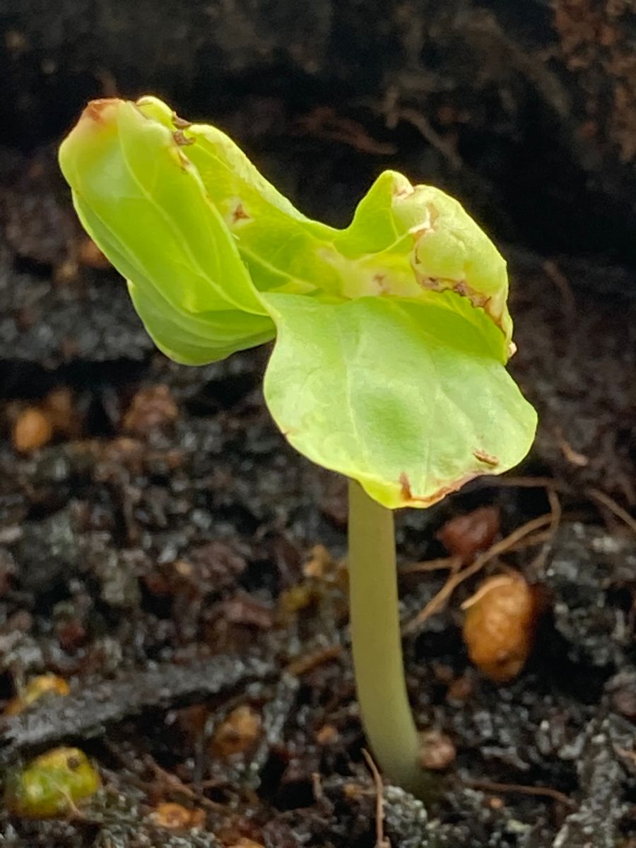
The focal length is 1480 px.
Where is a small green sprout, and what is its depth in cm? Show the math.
Position in the image: (334, 336)
Endpoints: (151, 97), (420, 784)
Apparent size = √((420 - 151)² + (784 - 97)²) = 738 px
Physical size ≈ 5.1 cm
Distance from the camera = focal length · physical size / apparent size = 1480 · 5.1 / 738 = 10.2 cm
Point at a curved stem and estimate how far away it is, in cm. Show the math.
Position in the image: (379, 640)
Endpoints: (356, 483), (397, 783)
Apparent size = √((397 - 356)² + (783 - 483)²) = 303 px
Physical size ≈ 2.5 cm
Distance from the camera = focal length · physical size / apparent size = 1480 · 2.5 / 303 = 12.2 cm
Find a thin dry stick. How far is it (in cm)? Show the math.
Position in the image: (475, 568)
Endpoints: (402, 629), (551, 514)
Apparent size = √((551 - 402)² + (629 - 514)²) = 188 px
Physical size ≈ 1.8 cm
Distance from the camera = focal length · physical size / apparent size = 1480 · 1.8 / 188 = 14.2 cm
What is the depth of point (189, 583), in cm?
14.5
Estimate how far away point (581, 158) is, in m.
0.154
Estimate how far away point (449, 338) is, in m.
0.104
